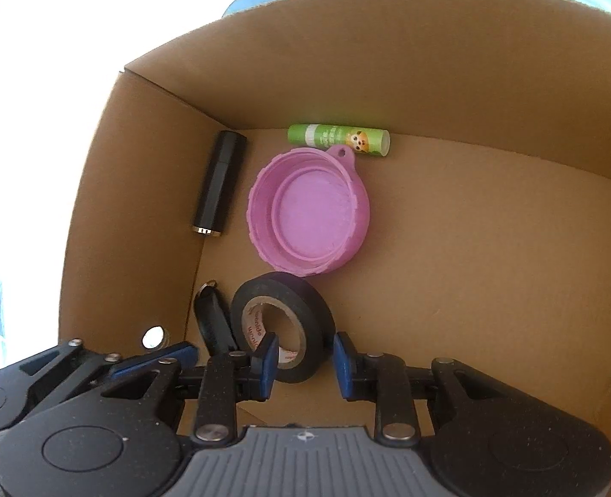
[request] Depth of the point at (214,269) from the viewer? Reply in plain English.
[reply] From the lens, the point at (214,269) is about 226 mm away.
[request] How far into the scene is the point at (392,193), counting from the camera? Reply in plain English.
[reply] The z-distance from the camera to the point at (392,193) is 170 mm.
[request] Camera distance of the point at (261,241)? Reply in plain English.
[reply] In camera coordinates, the point at (261,241) has a depth of 183 mm.
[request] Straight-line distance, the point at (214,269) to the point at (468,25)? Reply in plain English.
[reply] The Euclidean distance from the point at (214,269) to the point at (468,25) measures 212 mm.
